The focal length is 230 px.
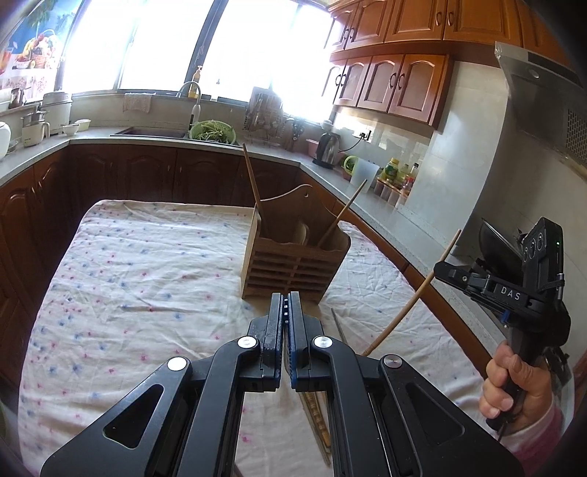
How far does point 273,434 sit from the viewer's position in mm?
180

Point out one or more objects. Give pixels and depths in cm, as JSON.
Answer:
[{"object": "wooden utensil holder", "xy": [294, 264], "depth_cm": 33.3}, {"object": "cloth-covered table", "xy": [128, 278], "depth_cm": 30.1}]

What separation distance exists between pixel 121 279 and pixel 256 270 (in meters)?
0.22

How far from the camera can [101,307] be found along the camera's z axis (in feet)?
0.78

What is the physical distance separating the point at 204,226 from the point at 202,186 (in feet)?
2.64

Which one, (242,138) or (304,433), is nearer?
(304,433)

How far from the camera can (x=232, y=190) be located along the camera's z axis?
1.27 metres

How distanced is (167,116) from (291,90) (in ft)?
3.46

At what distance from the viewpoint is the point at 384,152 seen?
134.4cm

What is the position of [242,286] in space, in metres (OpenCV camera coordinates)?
(-0.065, 0.074, 0.359)

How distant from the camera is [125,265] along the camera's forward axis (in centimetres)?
32.0

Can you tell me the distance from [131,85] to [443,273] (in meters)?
2.15

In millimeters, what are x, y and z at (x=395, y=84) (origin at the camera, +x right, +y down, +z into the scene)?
(612, -842, 894)

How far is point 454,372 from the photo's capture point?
293 millimetres

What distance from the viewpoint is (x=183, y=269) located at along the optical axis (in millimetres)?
364

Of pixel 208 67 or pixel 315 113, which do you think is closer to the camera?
pixel 208 67

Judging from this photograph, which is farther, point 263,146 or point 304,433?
point 263,146

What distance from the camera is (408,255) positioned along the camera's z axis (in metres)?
0.61
